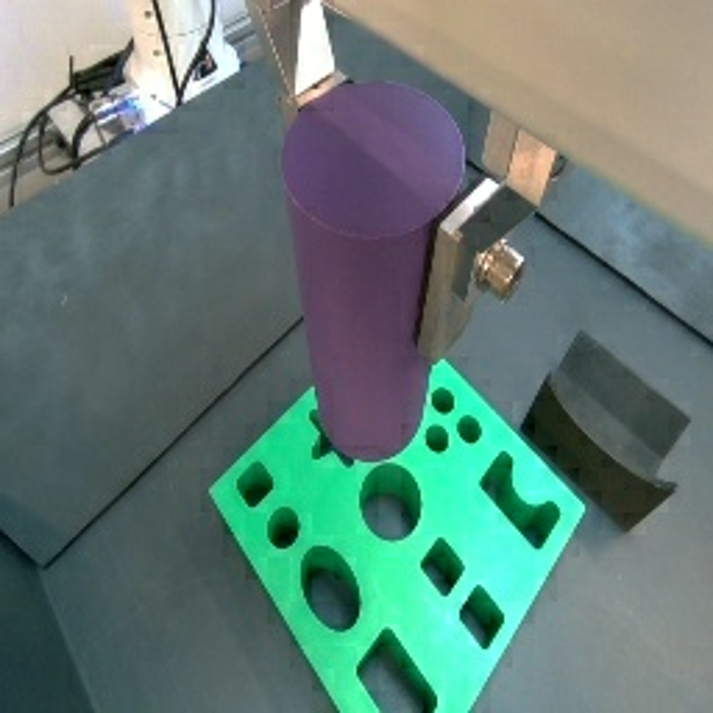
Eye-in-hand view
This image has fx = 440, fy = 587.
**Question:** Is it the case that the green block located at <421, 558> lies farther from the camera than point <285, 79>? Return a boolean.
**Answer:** True

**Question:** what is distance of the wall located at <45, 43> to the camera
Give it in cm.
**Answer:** 66.2 cm.

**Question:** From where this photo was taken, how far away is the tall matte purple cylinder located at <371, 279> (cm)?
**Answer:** 11.2 cm.

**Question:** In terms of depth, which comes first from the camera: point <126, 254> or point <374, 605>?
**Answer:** Point <374, 605> is closest.

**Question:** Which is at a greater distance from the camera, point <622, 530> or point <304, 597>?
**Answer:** It's point <622, 530>.

